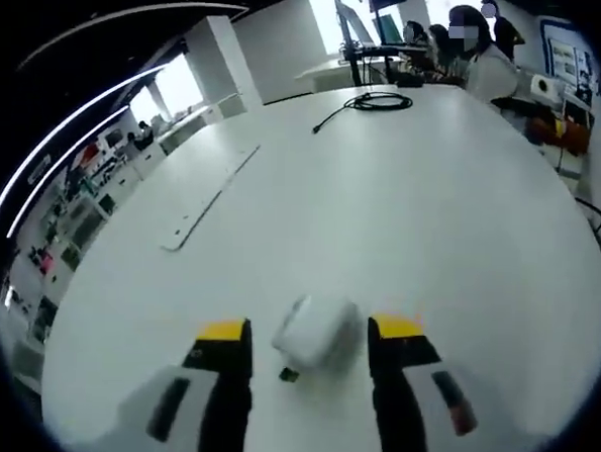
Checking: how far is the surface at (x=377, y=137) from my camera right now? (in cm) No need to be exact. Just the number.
31
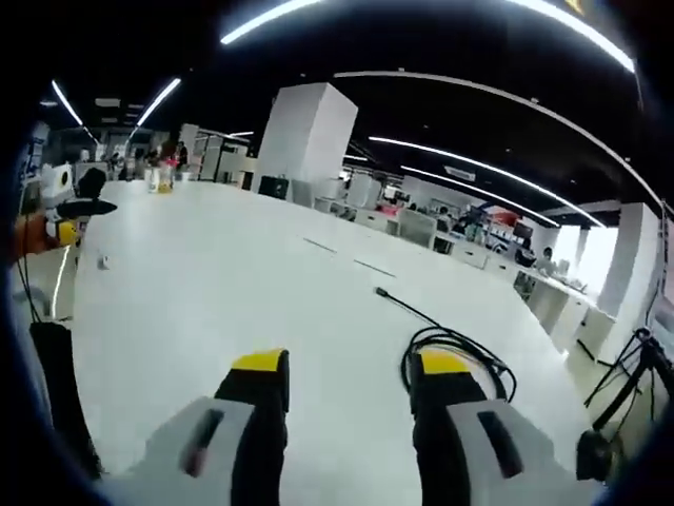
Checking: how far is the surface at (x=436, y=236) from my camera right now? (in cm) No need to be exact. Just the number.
221
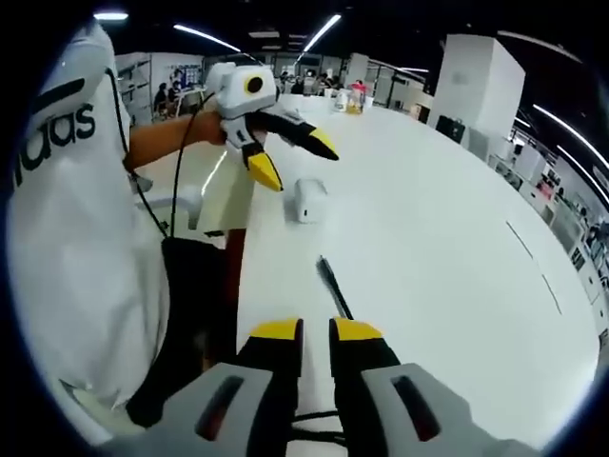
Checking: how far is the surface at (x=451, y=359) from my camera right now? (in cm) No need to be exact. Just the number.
13
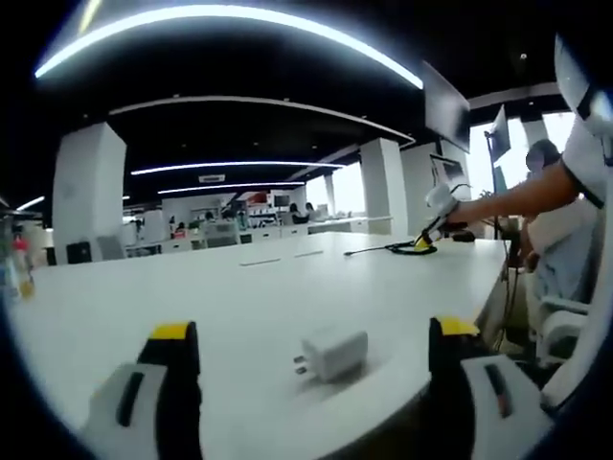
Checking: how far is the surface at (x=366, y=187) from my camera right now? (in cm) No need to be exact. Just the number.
499
